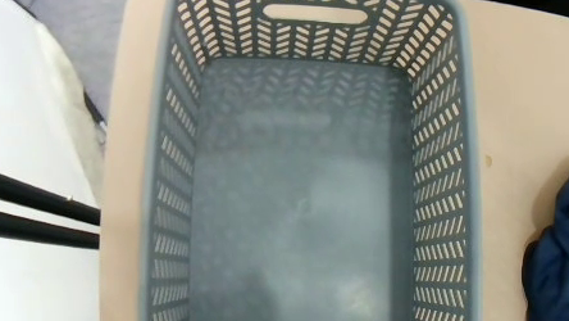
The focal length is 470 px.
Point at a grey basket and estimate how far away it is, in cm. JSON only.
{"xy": [310, 233], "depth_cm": 41.5}
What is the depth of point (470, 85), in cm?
32.0
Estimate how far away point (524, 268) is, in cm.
43.5
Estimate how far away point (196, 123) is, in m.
0.41
